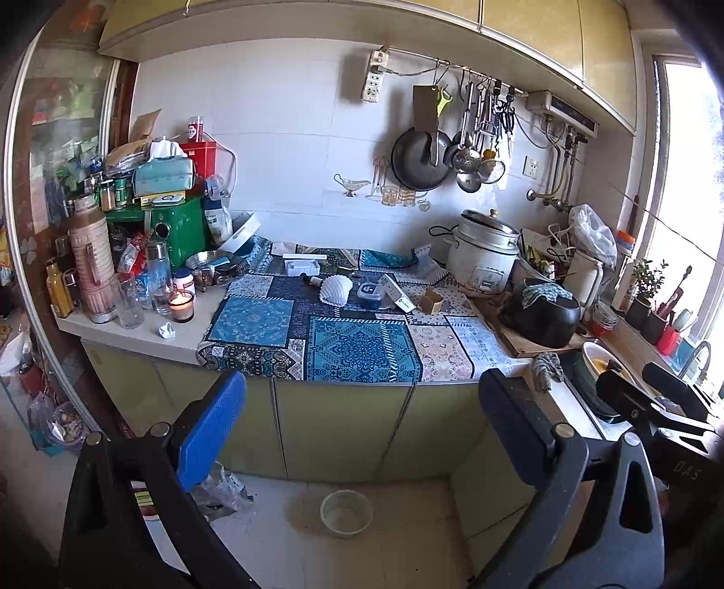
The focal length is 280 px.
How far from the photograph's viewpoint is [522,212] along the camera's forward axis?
3.343 feet

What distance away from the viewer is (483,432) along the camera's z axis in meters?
0.804

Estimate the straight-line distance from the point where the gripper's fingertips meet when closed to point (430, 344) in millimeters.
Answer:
570

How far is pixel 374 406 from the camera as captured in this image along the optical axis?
66.3 centimetres

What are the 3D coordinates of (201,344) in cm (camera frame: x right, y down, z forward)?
(-35.5, 11.4, 53.7)

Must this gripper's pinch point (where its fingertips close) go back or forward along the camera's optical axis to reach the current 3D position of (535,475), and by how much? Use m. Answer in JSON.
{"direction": "back", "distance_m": 0.071}

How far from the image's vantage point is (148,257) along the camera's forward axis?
1.697ft

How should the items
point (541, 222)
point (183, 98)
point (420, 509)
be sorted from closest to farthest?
point (183, 98)
point (420, 509)
point (541, 222)

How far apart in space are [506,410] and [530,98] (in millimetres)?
1189

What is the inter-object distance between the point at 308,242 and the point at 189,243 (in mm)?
435

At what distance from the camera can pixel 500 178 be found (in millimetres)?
878

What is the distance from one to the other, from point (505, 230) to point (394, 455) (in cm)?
82.2

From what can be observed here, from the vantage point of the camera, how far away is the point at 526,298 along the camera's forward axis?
0.685 metres

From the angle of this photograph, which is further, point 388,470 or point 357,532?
point 388,470

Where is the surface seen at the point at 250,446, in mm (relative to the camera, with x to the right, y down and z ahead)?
(-358, 494, 744)

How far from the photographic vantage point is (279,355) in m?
0.558

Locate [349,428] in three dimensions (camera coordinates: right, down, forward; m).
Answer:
(-0.035, 0.376, 0.707)

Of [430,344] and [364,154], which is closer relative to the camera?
[430,344]

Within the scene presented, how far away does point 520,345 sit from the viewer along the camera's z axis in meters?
0.662

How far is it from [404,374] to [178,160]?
33.70 inches

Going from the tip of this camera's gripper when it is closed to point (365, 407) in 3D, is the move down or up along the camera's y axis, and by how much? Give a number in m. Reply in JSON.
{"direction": "down", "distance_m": 0.255}

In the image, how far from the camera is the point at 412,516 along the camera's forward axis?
0.819 meters

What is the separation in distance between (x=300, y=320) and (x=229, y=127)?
0.711m

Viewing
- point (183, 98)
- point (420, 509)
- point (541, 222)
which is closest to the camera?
point (183, 98)

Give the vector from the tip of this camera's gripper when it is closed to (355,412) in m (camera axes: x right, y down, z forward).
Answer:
(-0.017, 0.272, 0.540)

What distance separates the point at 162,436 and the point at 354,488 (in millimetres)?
1133

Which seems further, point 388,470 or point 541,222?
point 541,222
